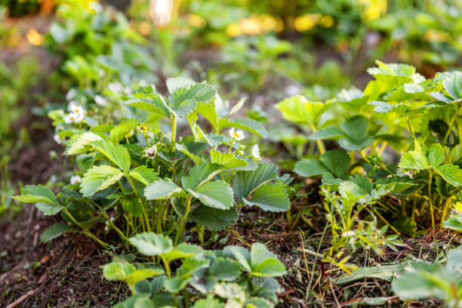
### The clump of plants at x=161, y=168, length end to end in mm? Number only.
299

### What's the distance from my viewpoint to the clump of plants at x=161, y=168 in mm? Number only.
637

